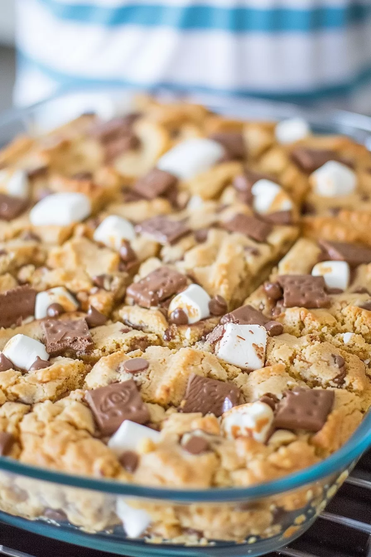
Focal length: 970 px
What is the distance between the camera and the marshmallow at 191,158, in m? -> 0.42 metres
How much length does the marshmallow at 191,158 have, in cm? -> 3 centimetres
